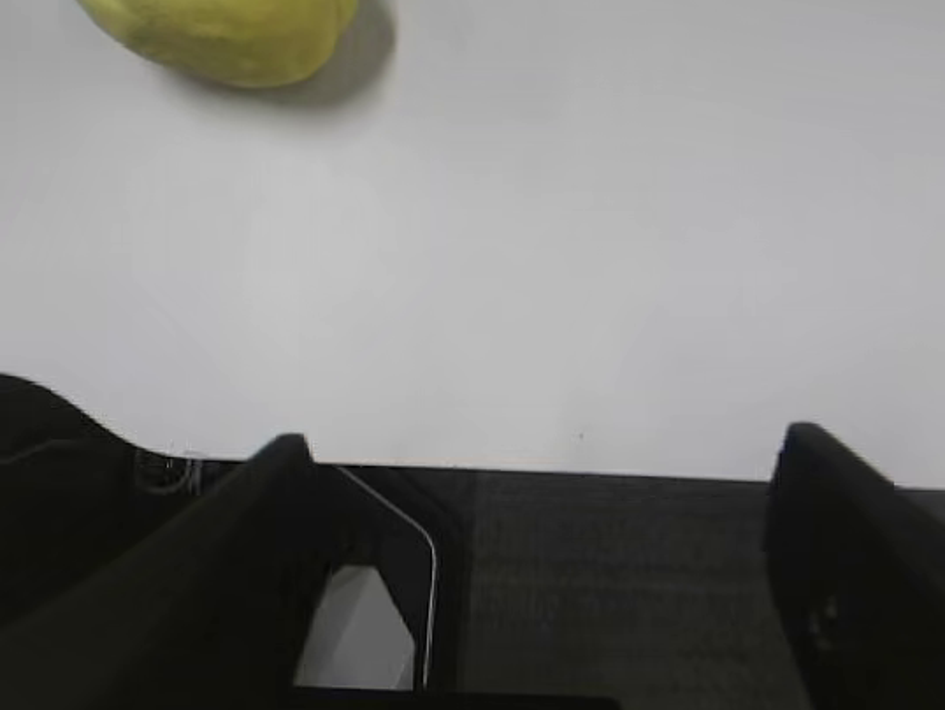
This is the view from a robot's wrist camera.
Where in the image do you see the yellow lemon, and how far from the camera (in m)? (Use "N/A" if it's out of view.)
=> column 211, row 0, 0.25 m
